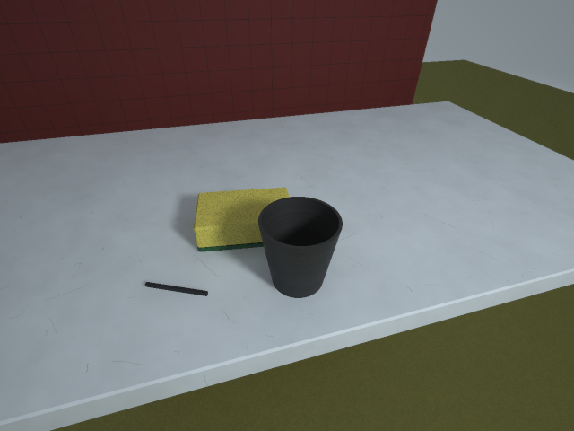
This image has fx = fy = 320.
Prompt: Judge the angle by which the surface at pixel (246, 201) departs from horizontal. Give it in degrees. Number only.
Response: 0

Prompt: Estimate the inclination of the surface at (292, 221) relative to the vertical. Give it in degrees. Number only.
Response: 9

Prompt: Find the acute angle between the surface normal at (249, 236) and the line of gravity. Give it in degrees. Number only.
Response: 90

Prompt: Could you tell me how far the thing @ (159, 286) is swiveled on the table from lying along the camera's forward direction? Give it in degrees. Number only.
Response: 81

